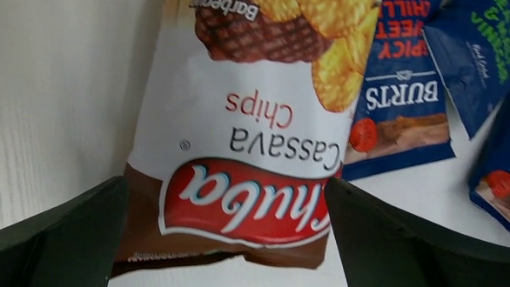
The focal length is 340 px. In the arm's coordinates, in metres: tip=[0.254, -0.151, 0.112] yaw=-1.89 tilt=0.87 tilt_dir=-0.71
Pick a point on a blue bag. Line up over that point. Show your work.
Blue bag: pixel (466, 36)
Going straight down, the gripper lands at: (200, 174)
Offset right in the image ≈ 0.269 m
Offset up in the image ≈ 0.110 m
Image right, in the arm's axes = (cos(yaw), sin(yaw)) = (cos(-1.89), sin(-1.89)) = (-0.314, -0.949)
Image up, in the arm's axes = (-sin(yaw), cos(yaw)) = (0.949, -0.314)
Move = offset right · image right + offset up · image up = 0.269 · (-0.314, -0.949) + 0.110 · (0.949, -0.314) = (0.020, -0.290) m
Target = tip + move = (0.254, -0.151) + (0.020, -0.290) = (0.274, -0.441) m
Length of the move = √(0.020² + (-0.290)²) = 0.291 m
Lined up already (within 0.02 m)? 0.291 ≥ 0.02, so no
